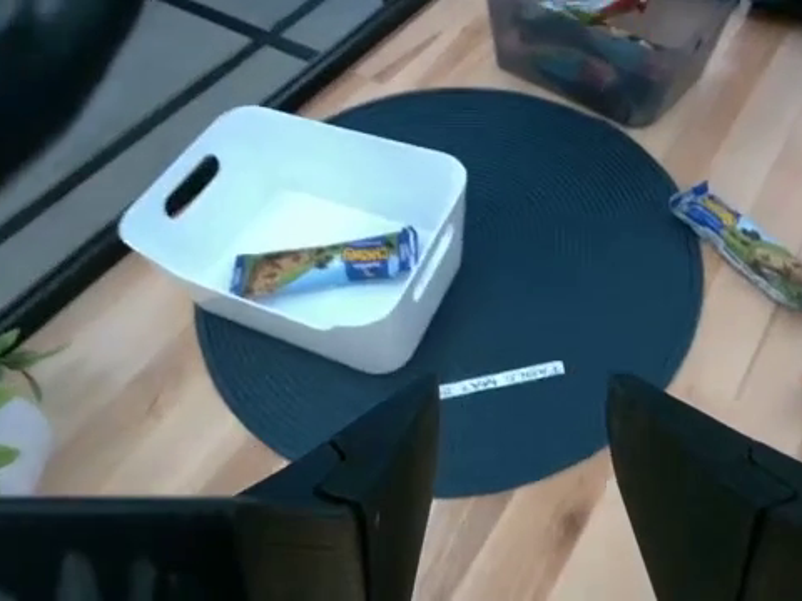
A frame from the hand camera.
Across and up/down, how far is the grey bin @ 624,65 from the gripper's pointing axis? 11.0 cm to the right, 9.0 cm up.
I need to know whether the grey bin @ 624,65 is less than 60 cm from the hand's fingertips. Yes.
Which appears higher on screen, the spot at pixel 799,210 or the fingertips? The spot at pixel 799,210.
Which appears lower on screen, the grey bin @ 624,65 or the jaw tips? The jaw tips.
